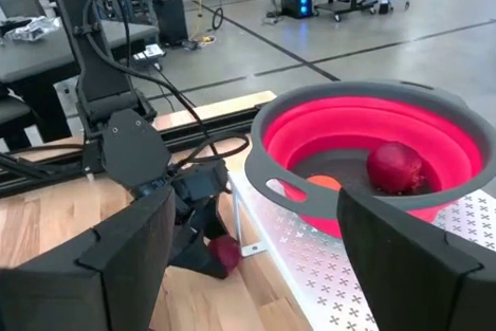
Tap the red ball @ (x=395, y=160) on its side nearest the dark red fruit @ (x=222, y=246). Does it scoot right or left as the camera sees it?
right
If the dark red fruit @ (x=222, y=246) stays put and the red ball is nudged sideways toward it, is the red ball nudged left or right?
left
